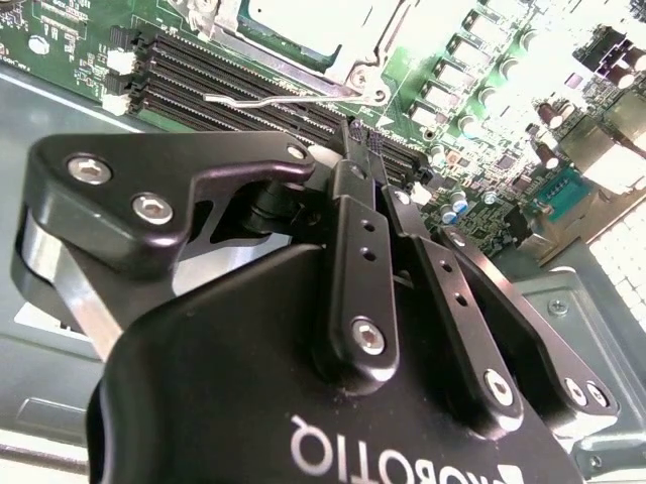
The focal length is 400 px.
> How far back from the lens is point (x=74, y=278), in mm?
It's roughly 73 millimetres from the lens.
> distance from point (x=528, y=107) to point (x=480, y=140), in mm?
roughly 25 millimetres
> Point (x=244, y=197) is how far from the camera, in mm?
Point (x=244, y=197) sits about 115 millimetres away.
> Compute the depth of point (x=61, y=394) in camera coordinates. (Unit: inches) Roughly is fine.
Estimated at 4 inches.
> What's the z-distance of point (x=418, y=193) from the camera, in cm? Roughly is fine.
The depth is 20 centimetres.
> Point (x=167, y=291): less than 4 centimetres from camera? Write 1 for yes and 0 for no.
0
